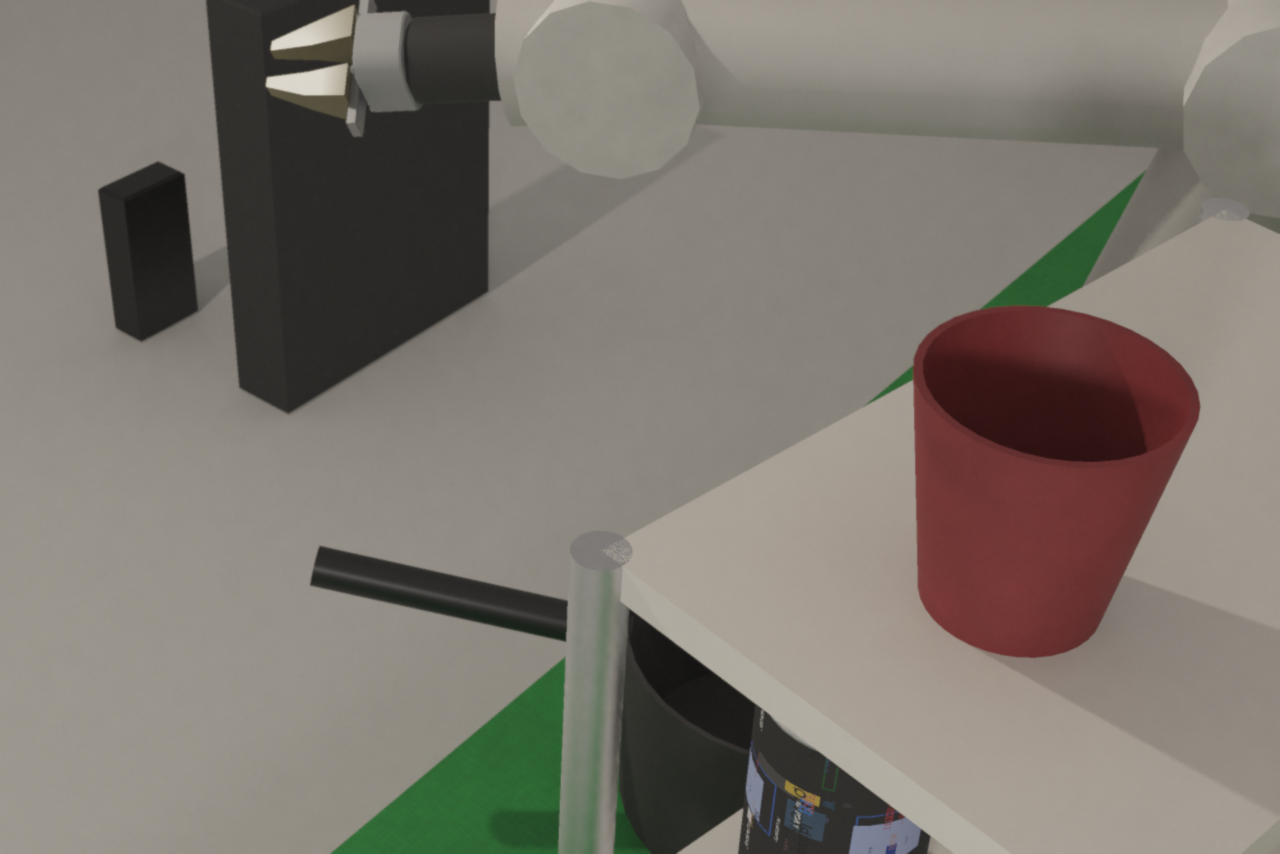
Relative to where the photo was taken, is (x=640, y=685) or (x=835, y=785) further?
(x=640, y=685)

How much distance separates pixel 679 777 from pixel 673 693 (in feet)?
0.506

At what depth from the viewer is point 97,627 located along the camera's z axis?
2.084m

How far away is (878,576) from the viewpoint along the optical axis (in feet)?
2.121

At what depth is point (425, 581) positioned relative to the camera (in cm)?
102.4

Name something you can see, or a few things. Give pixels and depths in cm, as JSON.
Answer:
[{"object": "cup", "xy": [1027, 516], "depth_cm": 57.3}]

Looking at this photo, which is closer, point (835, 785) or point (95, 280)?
point (835, 785)

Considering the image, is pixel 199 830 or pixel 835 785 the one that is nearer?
pixel 835 785

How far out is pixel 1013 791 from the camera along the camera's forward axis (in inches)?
22.44

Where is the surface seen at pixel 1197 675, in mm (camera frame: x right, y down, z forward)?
(177, 79, 615)

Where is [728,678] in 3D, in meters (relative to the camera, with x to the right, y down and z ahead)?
(0.029, 0.081, 0.623)

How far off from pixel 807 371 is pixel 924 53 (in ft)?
5.089

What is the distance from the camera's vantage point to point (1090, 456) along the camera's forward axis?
2.092ft

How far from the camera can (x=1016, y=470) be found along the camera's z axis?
0.563 meters

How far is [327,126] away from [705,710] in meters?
1.297

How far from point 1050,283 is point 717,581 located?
3.241 ft

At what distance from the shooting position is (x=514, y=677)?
2054 millimetres

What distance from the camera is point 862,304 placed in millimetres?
2695
